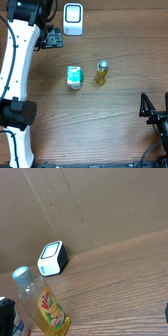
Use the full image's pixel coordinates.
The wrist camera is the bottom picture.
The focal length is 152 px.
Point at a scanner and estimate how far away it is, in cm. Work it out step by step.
Location: (52, 258)
Endpoints: (37, 263), (67, 254)
Size in the image = sqrt((67 - 37)**2 + (263 - 254)**2) = 31 px
Actual size ~ 12.4 cm
Depth = focal length * actual size / size in the image = 152 * 12.4 / 31 = 60.8 cm
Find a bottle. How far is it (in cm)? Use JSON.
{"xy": [41, 304], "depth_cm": 28.0}
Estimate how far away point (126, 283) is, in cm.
38.8
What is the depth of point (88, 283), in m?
0.450
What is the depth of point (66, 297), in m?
0.424
